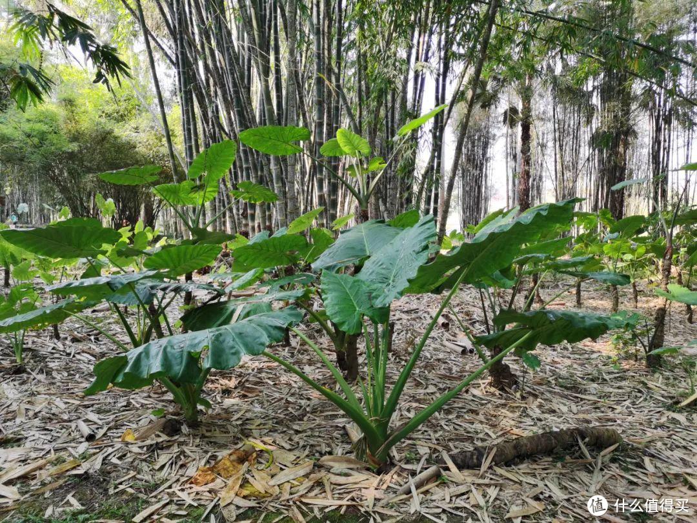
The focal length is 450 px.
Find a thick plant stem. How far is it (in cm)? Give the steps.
Position in the image: (442, 402)
Edges: (375, 455), (531, 331)
Span in pixels = √((531 - 375)² + (455 - 331)²) = 199 px
Real span ≈ 66.1 cm
Distance = focal length · real span / span in pixels = 450 · 66.1 / 199 = 149.5 cm
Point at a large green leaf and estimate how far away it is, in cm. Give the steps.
Position in the image: (191, 349)
Edges: (84, 391), (302, 316)
Span in pixels = √((302 - 84)² + (391 - 316)²) = 231 px
Real span ≈ 64.7 cm
Distance = focal length · real span / span in pixels = 450 · 64.7 / 231 = 126.0 cm
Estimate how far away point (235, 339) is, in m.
1.278
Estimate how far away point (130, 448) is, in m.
1.626
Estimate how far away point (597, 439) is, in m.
1.676
